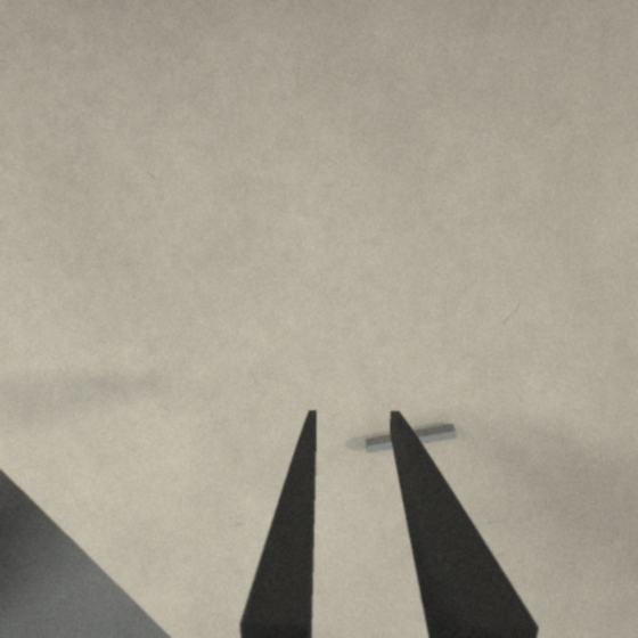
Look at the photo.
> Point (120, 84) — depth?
18.5 centimeters
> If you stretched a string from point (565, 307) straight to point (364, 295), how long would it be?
9.2 centimeters
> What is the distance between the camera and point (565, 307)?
20.8 centimeters
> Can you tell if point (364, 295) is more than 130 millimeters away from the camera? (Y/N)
Y
